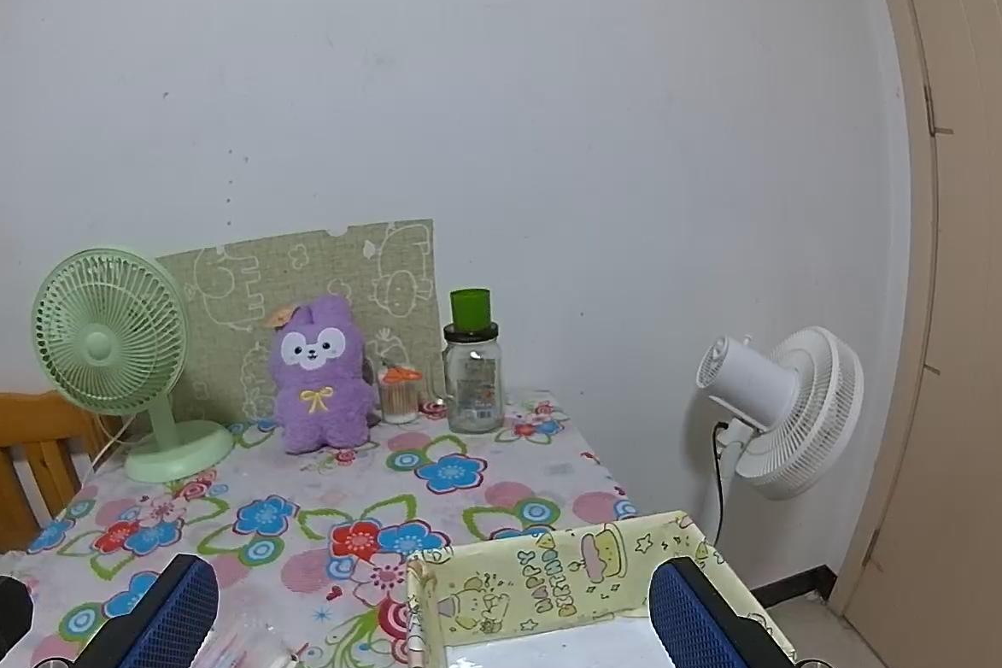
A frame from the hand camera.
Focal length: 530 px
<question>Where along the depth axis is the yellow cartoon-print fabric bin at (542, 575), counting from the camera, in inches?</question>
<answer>Approximately 13.1 in.</answer>
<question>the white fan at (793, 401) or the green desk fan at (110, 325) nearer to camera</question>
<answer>The green desk fan.</answer>
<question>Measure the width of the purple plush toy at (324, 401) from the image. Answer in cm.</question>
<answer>Approximately 12.5 cm.</answer>
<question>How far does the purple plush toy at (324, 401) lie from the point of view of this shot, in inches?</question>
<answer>Approximately 26.9 in.</answer>
